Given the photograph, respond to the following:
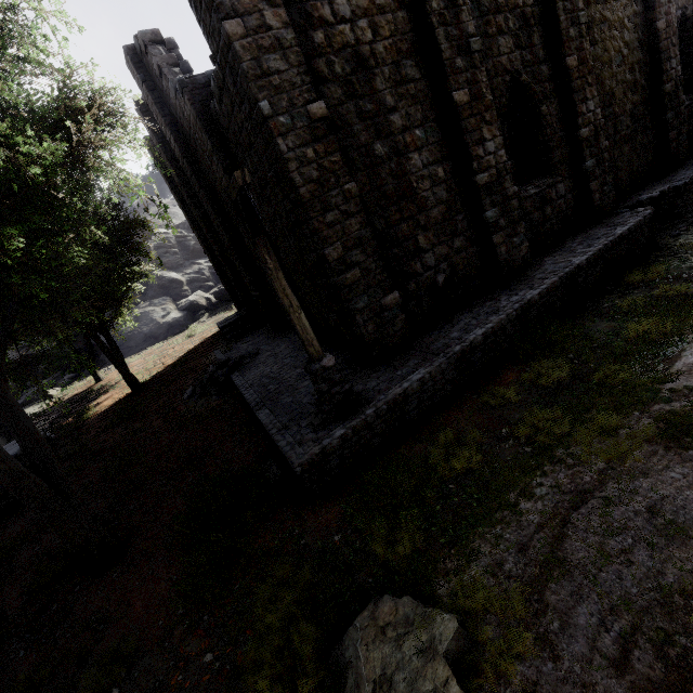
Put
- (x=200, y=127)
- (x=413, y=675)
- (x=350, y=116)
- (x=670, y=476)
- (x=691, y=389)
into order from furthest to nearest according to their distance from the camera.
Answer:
1. (x=200, y=127)
2. (x=350, y=116)
3. (x=691, y=389)
4. (x=670, y=476)
5. (x=413, y=675)

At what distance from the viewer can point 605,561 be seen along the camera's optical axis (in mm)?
3643

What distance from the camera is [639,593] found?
3.31 meters

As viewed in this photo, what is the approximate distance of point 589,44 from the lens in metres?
10.5

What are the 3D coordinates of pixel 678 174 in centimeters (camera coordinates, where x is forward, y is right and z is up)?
(1259, 1206, 624)

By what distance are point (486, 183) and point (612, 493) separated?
25.9 feet

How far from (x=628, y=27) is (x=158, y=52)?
16276 millimetres

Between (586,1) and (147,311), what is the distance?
32906mm

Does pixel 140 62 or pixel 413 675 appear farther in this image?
pixel 140 62

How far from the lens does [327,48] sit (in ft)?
24.1

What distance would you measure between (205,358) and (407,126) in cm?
1529

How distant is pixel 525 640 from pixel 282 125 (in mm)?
8571

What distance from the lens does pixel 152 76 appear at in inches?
544

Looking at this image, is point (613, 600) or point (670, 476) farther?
point (670, 476)

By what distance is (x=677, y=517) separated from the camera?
3.76 metres

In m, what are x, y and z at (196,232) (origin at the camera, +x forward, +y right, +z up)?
(23.64, -10.23, 7.79)

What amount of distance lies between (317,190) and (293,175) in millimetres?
563

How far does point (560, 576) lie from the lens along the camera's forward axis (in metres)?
3.68

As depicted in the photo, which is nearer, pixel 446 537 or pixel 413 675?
pixel 413 675

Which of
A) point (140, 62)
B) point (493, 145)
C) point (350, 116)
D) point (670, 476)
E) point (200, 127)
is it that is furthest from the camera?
point (140, 62)

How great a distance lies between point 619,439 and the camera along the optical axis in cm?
489

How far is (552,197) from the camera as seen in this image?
432 inches

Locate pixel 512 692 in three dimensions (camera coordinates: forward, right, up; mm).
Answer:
(3045, 1461, -3040)
